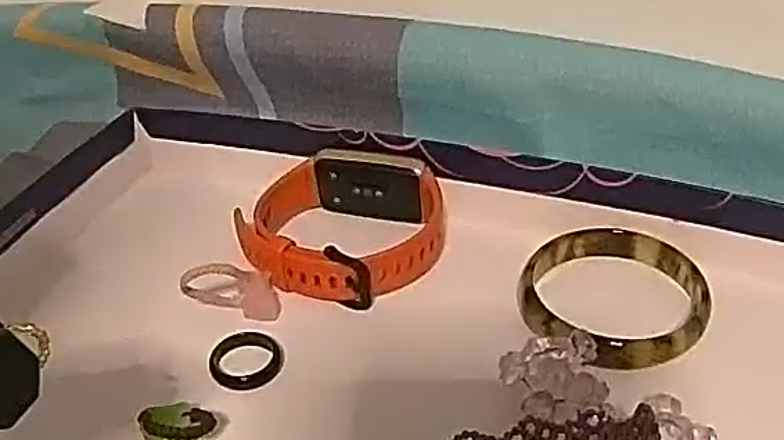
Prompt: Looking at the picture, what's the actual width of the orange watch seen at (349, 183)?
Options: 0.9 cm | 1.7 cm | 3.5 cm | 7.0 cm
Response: 7.0 cm

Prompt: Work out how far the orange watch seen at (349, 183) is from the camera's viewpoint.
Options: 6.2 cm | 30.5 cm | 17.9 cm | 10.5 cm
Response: 30.5 cm

